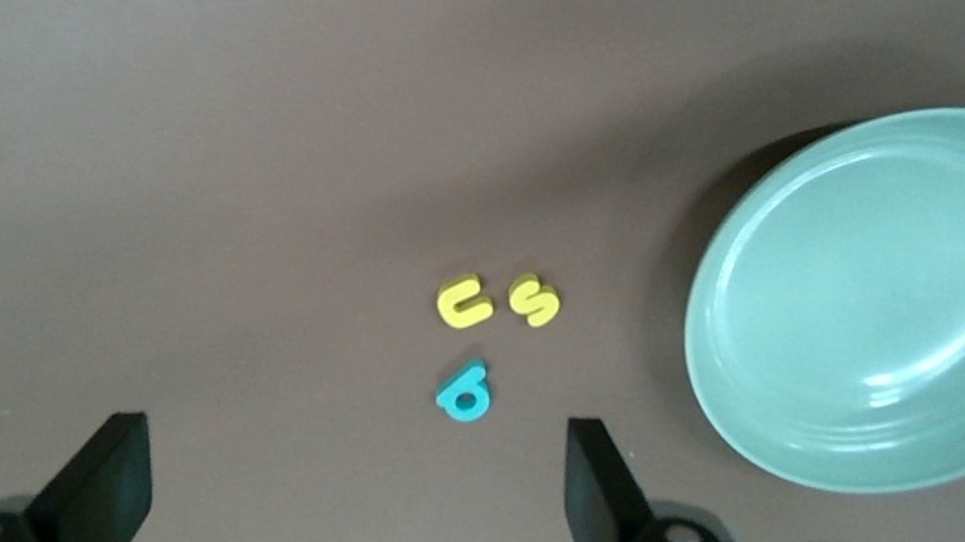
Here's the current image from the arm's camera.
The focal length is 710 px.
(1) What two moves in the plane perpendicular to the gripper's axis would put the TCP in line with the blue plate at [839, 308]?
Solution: right 22.4 centimeters / down 2.7 centimeters
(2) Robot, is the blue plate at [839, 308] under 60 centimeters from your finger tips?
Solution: yes
